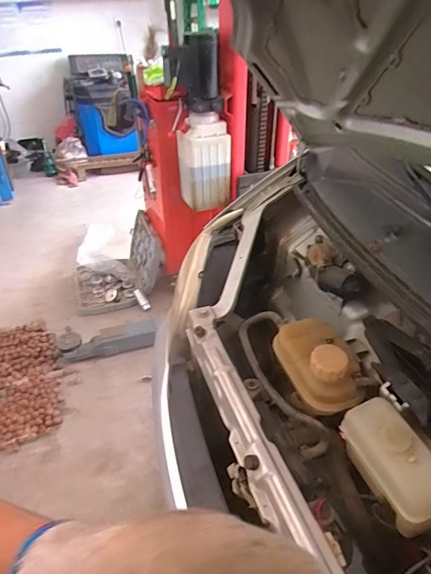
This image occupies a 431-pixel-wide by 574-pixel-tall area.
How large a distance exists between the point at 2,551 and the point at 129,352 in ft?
5.809

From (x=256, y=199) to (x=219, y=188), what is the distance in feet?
2.425

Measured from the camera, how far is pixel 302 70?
2.709 feet

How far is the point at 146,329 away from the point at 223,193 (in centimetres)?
76.5

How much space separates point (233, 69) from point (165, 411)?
53.96 inches

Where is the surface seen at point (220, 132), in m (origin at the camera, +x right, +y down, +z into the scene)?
(0.021, -0.669, 1.708)

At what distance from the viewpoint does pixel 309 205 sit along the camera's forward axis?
0.996m

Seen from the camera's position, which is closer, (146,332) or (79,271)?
(146,332)

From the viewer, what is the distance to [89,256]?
266.4 cm

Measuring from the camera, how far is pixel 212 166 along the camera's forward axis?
176.2 centimetres

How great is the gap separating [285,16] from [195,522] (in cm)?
77.7

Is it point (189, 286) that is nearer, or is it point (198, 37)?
point (189, 286)

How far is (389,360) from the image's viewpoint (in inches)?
26.94

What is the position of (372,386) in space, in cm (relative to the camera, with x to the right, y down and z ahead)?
(27.5, 17.5, 68.9)

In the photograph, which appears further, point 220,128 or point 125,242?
point 125,242

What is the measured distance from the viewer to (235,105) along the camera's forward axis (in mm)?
1684

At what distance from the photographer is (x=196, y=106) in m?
1.597

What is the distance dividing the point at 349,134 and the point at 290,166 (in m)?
0.200

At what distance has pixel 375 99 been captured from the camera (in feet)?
2.332

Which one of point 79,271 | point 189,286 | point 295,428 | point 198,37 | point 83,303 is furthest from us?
point 79,271

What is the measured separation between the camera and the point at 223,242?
1103mm

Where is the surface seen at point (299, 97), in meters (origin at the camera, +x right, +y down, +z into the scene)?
(0.192, -0.434, 0.904)

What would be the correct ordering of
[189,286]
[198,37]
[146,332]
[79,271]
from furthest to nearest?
[79,271], [146,332], [198,37], [189,286]
